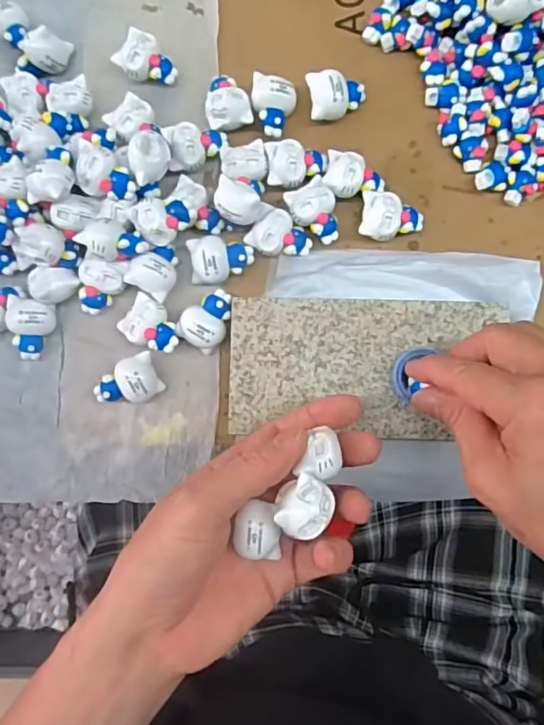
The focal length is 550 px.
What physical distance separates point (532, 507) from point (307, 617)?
265mm

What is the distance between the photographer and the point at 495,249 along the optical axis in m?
0.32

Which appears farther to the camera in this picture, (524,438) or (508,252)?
(508,252)

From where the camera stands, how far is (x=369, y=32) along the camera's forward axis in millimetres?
325

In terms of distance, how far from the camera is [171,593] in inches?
8.61

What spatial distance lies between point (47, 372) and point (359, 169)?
8.29 inches

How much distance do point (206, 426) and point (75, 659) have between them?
0.13m

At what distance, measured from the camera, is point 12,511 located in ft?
3.24

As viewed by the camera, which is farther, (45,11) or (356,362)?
(45,11)

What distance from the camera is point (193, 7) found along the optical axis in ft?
1.11

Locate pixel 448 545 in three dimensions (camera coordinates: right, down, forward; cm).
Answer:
(13.3, 13.9, 41.9)

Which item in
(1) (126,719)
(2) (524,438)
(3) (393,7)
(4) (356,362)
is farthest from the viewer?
(3) (393,7)

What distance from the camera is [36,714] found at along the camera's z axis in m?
0.24

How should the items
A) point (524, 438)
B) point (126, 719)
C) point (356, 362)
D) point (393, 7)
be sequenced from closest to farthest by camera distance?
1. point (524, 438)
2. point (126, 719)
3. point (356, 362)
4. point (393, 7)

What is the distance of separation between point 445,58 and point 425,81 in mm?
18

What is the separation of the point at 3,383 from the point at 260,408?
15.3cm

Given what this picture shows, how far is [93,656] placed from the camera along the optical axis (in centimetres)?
22.5

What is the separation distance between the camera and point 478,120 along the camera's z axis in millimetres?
315

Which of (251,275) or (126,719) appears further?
(251,275)

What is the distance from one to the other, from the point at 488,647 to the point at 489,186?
12.64 inches

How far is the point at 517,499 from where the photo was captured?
21.1cm

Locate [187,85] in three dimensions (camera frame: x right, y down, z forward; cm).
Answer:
(-5.0, -16.6, 33.1)

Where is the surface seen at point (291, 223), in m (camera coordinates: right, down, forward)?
(0.011, -0.077, 0.306)
